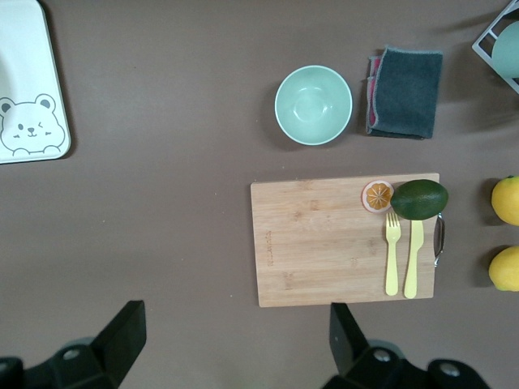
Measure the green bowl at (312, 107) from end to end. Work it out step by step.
Physical size ≈ 12.0 cm
Edges: (313, 66), (313, 144)
Size in pixels = 144 - 66 = 78 px
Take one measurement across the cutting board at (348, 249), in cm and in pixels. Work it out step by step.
Physical size ≈ 23.8 cm
Edges: (344, 177), (351, 302)
Size in pixels = √((351 - 344)² + (302 - 177)²) = 125 px
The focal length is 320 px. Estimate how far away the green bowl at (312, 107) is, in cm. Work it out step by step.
Distance from the camera = focal length × physical size / size in pixels = 320 × 12.0 / 78 = 49.2 cm
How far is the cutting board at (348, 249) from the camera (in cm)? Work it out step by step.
Distance from the camera = focal length × physical size / size in pixels = 320 × 23.8 / 125 = 60.9 cm
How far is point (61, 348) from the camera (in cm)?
62.9
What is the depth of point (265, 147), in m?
0.553
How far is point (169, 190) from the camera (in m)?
0.569
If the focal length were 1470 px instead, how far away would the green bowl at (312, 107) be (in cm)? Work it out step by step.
Distance from the camera = focal length × physical size / size in pixels = 1470 × 12.0 / 78 = 226.2 cm
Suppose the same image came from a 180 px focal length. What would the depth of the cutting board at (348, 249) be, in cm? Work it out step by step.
Distance from the camera = focal length × physical size / size in pixels = 180 × 23.8 / 125 = 34.3 cm
